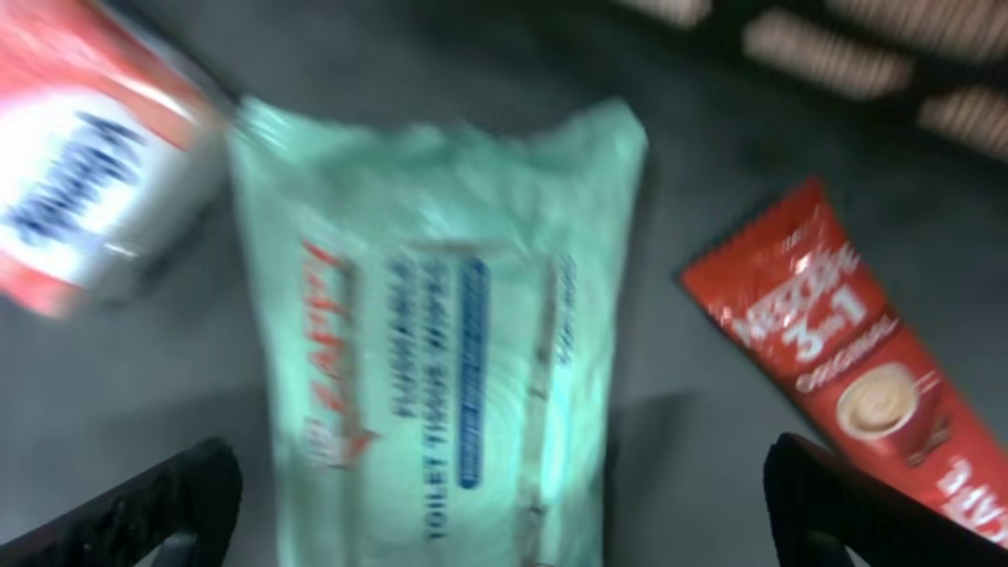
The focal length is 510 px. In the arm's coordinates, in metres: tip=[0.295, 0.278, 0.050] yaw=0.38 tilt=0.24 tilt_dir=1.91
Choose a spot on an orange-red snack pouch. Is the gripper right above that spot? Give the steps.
Orange-red snack pouch: at (781, 284)
Spot straight below the gripper: (499, 440)
Error right in the picture ≈ 0.063 m
Error up in the picture ≈ 0.030 m
Picture right, in the arm's axes = (cos(yaw), sin(yaw)) = (cos(0.38), sin(0.38)) = (0.929, 0.371)
Picture up, in the arm's axes = (-sin(yaw), cos(yaw)) = (-0.371, 0.929)
Move = error right * picture right + error up * picture up = 0.063 * (0.929, 0.371) + 0.030 * (-0.371, 0.929) = (0.047, 0.051) m
New position = tip + move = (0.295, 0.278) + (0.047, 0.051) = (0.342, 0.329) m
Length of the move = sqrt(0.047^2 + 0.051^2) = 0.069 m
Lined up (within 0.02 m)? 0.069 >= 0.02, so no
